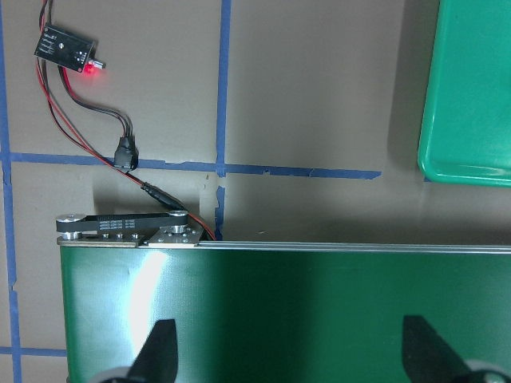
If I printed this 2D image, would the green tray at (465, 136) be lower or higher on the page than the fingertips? Higher.
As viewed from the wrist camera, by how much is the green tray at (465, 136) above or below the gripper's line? 9.2 centimetres up.
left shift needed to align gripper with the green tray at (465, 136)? No.
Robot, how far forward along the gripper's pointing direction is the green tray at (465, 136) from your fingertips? 27.8 centimetres.
